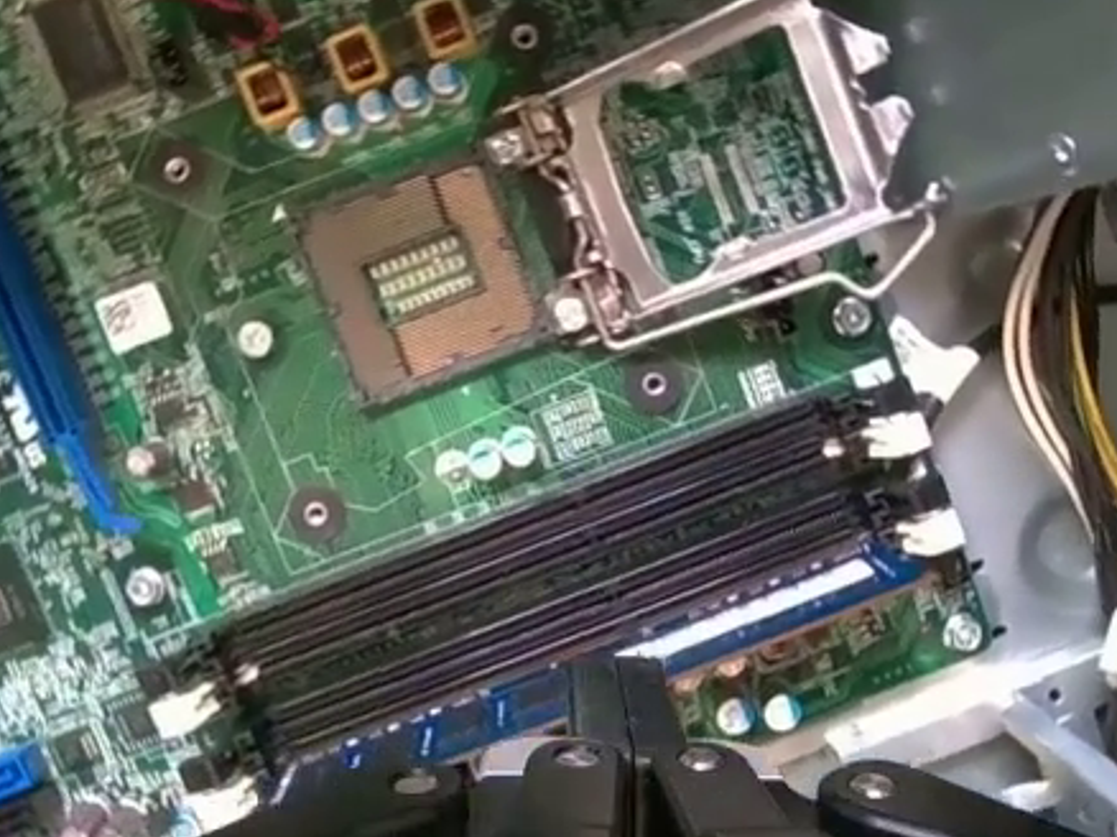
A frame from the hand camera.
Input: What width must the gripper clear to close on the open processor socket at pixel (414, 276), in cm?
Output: around 3.9 cm
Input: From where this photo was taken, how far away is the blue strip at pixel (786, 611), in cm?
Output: around 18.4 cm
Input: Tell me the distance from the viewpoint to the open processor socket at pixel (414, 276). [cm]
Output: around 20.4 cm
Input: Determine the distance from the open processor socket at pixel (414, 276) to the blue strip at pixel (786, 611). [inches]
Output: around 3.8 in
